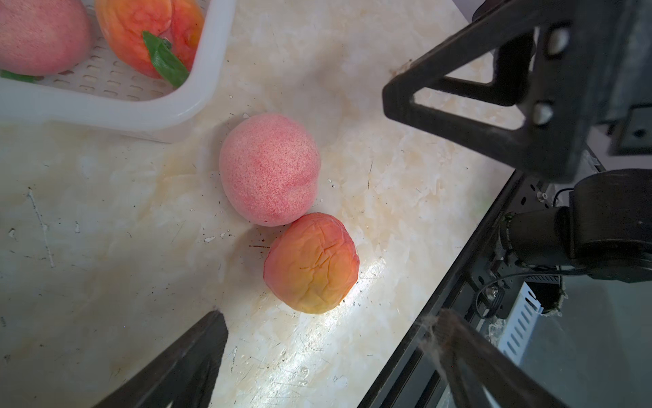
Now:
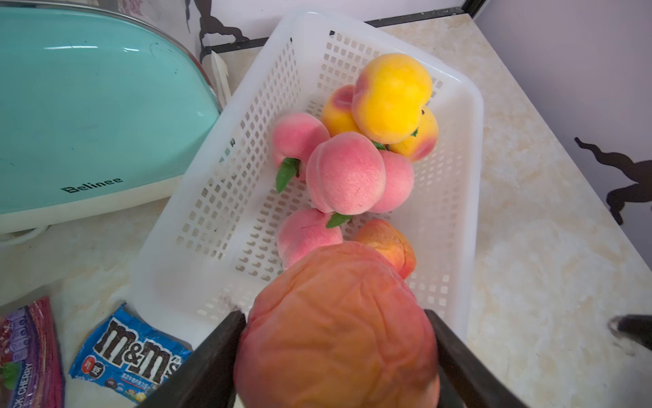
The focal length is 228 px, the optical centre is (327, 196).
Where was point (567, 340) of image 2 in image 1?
[431, 135]
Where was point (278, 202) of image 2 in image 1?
out of view
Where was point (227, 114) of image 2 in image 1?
out of view
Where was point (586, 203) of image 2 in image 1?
[447, 16]
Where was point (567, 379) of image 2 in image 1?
[432, 168]
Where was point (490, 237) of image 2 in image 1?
[344, 44]
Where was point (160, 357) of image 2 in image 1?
out of view
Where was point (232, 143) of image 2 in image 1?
out of view
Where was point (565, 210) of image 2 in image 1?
[426, 21]
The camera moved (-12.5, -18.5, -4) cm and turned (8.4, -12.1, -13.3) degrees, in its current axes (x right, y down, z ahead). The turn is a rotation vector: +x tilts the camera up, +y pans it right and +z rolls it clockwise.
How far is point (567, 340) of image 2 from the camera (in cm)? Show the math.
Match in image 1: (431, 135)
Lens distortion: small, but non-square pixels can throw off triangulation
Depth by eye ≈ 32.5 cm
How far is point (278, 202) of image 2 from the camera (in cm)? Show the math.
Match in image 1: out of view, so can't triangulate
Depth by eye ≈ 28.6 cm
